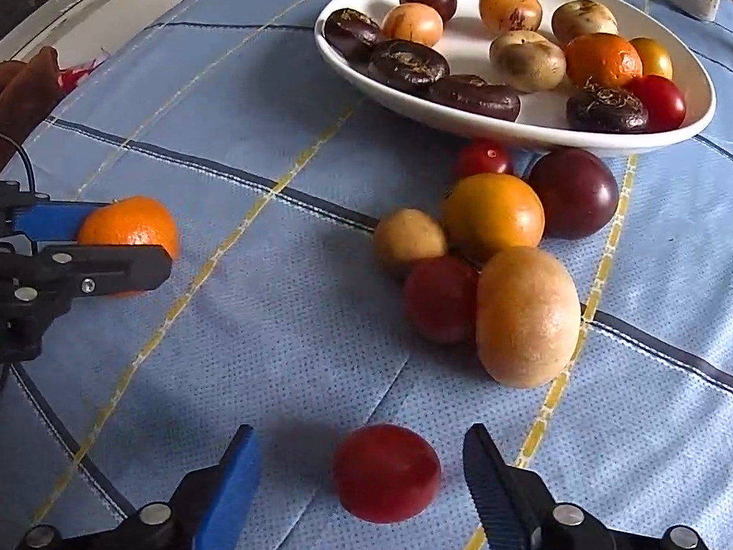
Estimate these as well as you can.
(1) Give me the width of the red tomato, please.
Solution: 0.032 m.
(2) What distance separates the red tomato from the camera?
Solution: 0.113 m.
